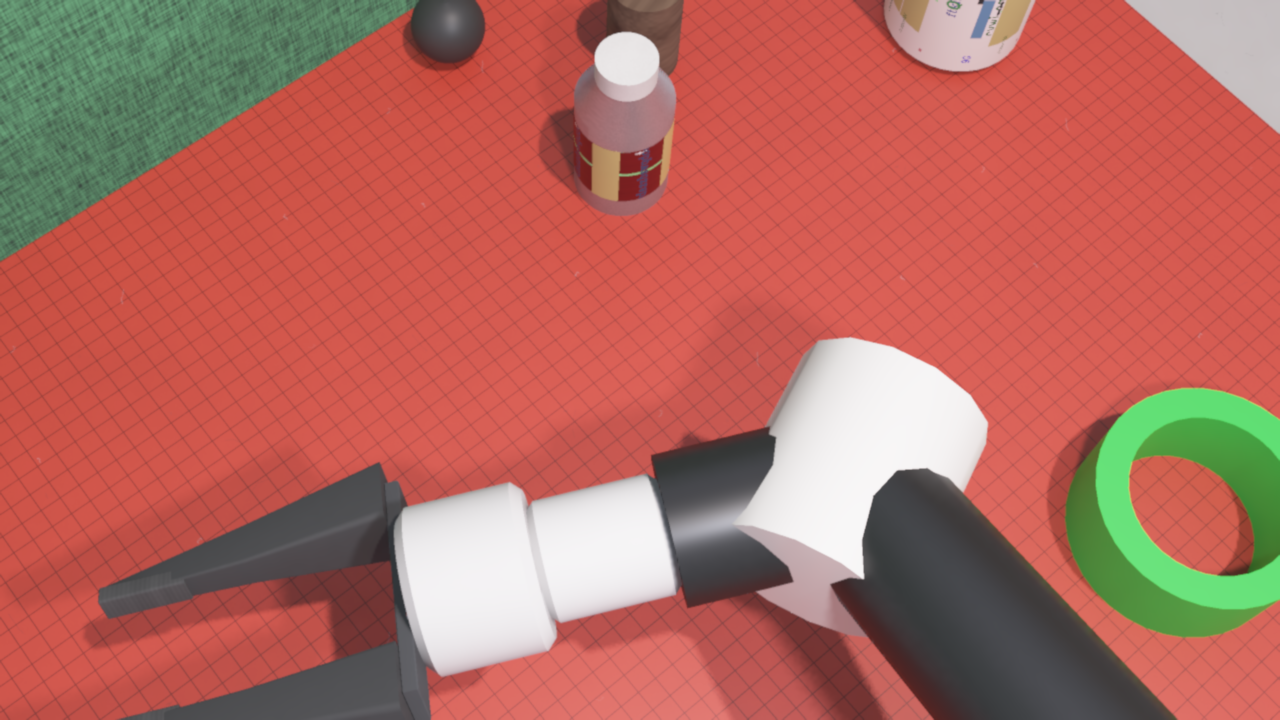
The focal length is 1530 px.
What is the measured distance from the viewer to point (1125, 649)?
70.8 cm

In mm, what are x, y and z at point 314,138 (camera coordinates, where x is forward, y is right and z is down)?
(808, -172, -117)

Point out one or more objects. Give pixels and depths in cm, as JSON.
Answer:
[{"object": "bottle", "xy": [623, 127], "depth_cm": 72.7}]

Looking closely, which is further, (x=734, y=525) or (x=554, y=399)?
(x=554, y=399)

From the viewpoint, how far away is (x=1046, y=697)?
0.472 metres

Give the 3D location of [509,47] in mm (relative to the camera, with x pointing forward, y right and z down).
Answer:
(838, -71, -171)

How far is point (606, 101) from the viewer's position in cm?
72.2

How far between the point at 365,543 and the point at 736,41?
1.269 feet

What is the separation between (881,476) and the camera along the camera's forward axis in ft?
1.773

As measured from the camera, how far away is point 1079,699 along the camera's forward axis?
469 mm

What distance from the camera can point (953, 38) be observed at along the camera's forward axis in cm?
81.1

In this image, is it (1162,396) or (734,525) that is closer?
(734,525)

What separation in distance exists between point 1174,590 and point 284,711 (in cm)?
38.4

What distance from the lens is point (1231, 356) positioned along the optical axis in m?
0.774

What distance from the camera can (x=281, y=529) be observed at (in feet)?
1.947

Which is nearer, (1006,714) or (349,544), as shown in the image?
(1006,714)

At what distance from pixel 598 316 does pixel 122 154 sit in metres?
0.599

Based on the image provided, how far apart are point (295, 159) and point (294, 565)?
0.282 meters
